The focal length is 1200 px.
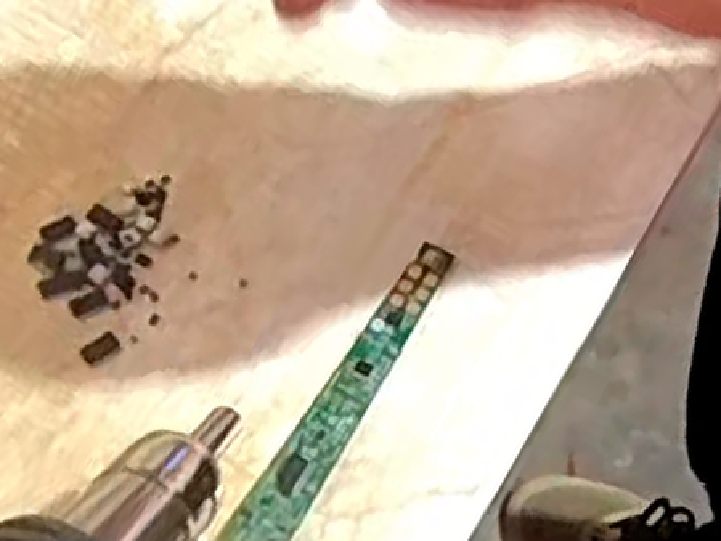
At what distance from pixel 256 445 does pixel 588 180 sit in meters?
0.121

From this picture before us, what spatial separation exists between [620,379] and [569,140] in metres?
0.752

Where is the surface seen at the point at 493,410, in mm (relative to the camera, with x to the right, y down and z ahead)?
(35, 37, 320)

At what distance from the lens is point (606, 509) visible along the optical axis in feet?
2.552

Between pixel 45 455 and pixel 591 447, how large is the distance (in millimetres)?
797

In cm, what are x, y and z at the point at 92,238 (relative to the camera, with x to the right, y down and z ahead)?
(-7.5, -0.9, 33.5)

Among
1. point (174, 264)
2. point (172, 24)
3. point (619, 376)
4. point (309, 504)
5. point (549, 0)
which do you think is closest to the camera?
point (549, 0)

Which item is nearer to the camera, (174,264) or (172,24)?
(174,264)

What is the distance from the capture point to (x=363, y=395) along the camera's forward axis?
0.316 m

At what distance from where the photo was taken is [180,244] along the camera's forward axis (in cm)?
33.7

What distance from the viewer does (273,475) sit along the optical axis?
12.05 inches

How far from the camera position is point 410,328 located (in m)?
0.325

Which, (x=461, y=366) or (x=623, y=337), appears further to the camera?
(x=623, y=337)

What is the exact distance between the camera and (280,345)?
1.064 feet

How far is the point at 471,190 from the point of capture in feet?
1.134

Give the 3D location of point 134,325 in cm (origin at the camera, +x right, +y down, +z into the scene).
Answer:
(-6.2, 1.5, 32.5)

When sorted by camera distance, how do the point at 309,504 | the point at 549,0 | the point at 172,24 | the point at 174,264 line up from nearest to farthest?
1. the point at 549,0
2. the point at 309,504
3. the point at 174,264
4. the point at 172,24

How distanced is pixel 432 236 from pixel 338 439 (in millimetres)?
67

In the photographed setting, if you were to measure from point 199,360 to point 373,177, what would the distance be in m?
0.074

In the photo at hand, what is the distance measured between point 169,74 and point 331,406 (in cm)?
11.6

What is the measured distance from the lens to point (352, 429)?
1.024 feet

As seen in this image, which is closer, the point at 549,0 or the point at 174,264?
the point at 549,0

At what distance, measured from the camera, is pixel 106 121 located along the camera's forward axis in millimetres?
352
